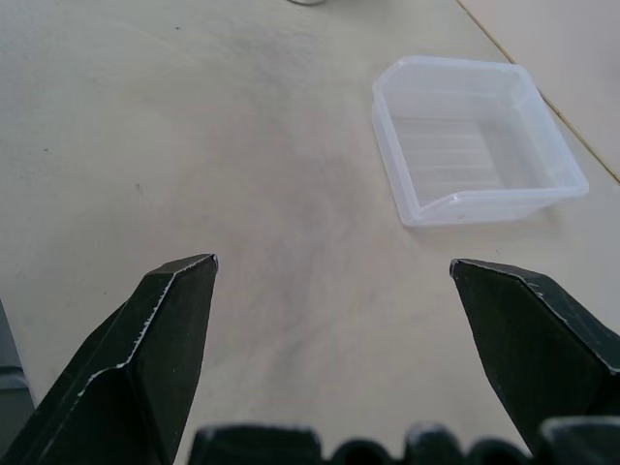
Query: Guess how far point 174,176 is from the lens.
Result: 19.7 cm
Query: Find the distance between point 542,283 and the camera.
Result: 7.2 cm
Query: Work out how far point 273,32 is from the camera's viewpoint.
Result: 27.1 cm
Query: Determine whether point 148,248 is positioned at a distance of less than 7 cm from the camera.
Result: no
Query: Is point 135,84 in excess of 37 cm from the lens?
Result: no
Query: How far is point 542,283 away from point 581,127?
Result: 31.5 cm
